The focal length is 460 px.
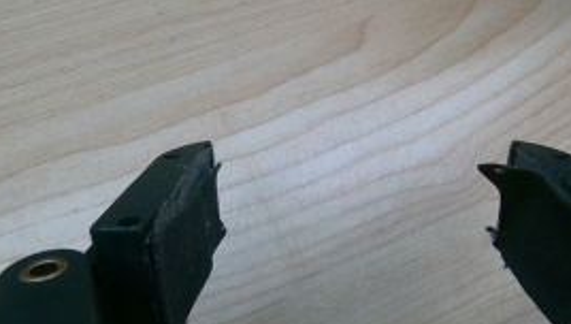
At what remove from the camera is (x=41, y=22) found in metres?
0.18

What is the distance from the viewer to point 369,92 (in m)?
0.16

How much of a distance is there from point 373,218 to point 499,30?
3.80 inches

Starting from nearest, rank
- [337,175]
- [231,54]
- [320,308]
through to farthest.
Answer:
[320,308], [337,175], [231,54]

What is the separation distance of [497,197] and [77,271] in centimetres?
11.4

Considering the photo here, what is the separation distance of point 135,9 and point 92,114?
5.0cm

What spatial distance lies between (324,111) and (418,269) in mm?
60

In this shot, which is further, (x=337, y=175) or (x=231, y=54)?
(x=231, y=54)

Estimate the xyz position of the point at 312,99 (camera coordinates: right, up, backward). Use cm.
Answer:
(0.9, 2.1, -15.6)

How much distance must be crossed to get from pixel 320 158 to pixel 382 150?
0.78 inches

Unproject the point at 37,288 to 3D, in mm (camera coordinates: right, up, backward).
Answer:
(-35, -18, -68)

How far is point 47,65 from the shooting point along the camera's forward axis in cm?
16.6

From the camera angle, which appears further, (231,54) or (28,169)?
(231,54)

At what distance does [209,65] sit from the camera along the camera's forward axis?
0.17m

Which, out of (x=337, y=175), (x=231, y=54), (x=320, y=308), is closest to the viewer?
(x=320, y=308)

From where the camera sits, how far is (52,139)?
149 millimetres

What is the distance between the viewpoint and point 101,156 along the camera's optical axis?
0.475 feet

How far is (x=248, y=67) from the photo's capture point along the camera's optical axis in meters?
0.16

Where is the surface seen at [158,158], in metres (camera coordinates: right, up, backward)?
(-0.026, 0.001, -0.098)

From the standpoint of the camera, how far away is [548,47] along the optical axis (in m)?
0.17

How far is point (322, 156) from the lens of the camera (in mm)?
143

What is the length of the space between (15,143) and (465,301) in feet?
0.46

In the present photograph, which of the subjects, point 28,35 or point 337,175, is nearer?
point 337,175
